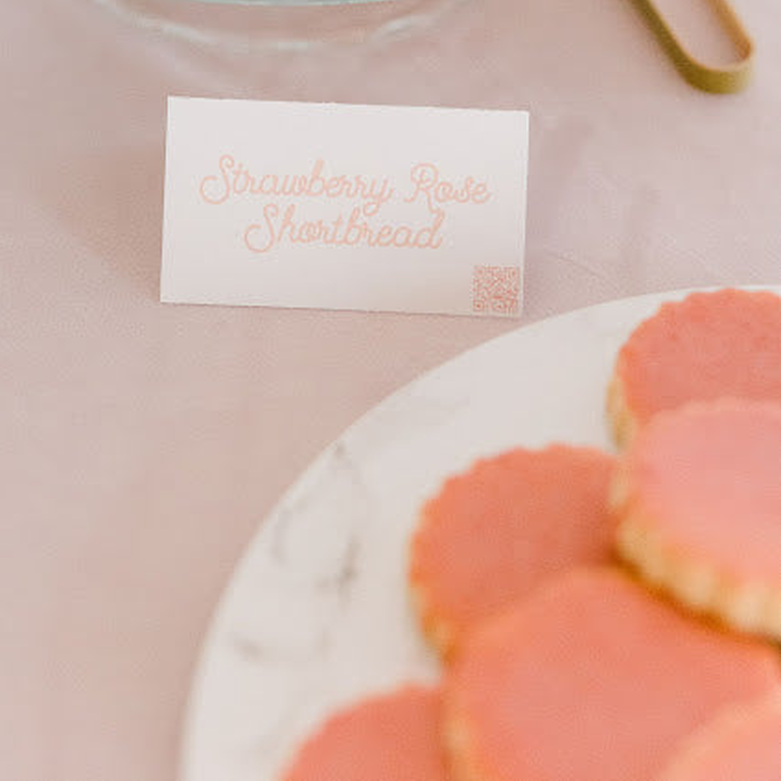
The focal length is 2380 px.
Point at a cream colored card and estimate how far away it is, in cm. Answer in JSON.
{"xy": [343, 205], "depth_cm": 60.4}
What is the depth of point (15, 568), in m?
0.561
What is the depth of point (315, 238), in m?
0.609
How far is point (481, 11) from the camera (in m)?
0.726
